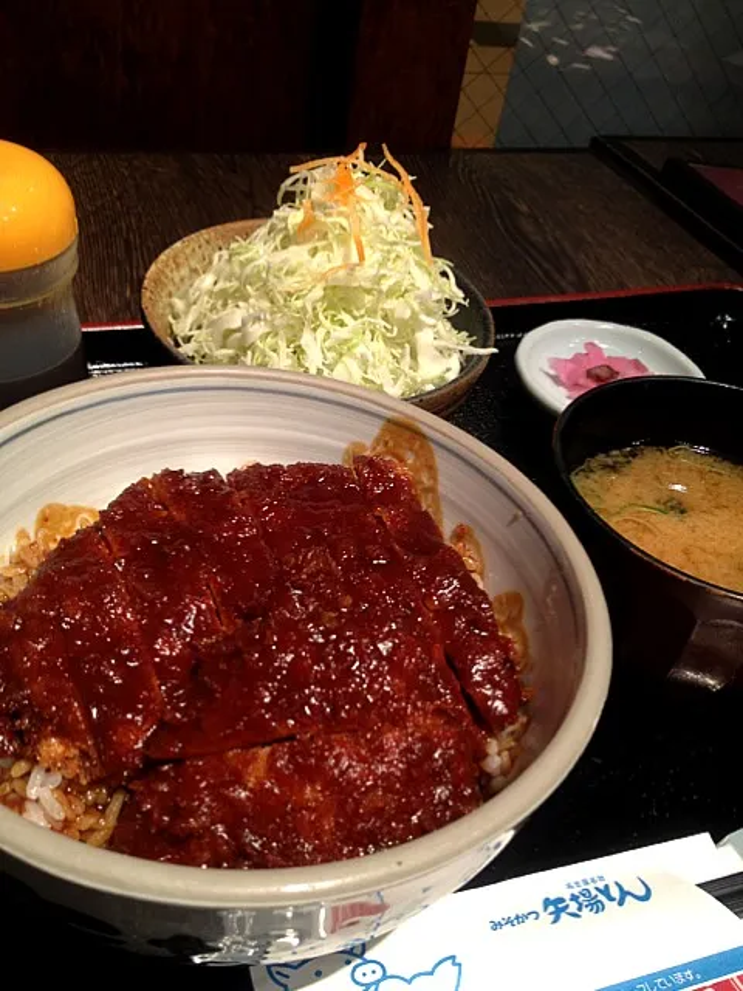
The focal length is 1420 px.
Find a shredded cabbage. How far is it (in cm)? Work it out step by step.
Position in the image: (332, 285)
Endpoints: (174, 301), (455, 282)
Size in the image = √((455 − 174)² + (301 − 282)²) = 282 px
Physical size ≈ 11.8 cm
Distance from the camera = focal length × physical size / size in the image = 1420 × 11.8 / 282 = 59.4 cm
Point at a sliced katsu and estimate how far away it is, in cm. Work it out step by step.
Position in the image: (304, 796)
Endpoints: (115, 833), (477, 768)
Size in the image = √((477 − 115)² + (833 − 768)²) = 368 px
Physical size ≈ 10.1 cm
Distance from the camera = focal length × physical size / size in the image = 1420 × 10.1 / 368 = 39.0 cm
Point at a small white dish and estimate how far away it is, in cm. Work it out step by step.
Position in the image: (578, 341)
Endpoints: (516, 360), (689, 358)
Size in the image = √((689 − 516)² + (360 − 358)²) = 173 px
Physical size ≈ 7.9 cm
Distance from the camera = focal length × physical size / size in the image = 1420 × 7.9 / 173 = 64.8 cm
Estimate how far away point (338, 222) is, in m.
0.597
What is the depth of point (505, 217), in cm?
80.4
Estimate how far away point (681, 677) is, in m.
0.468
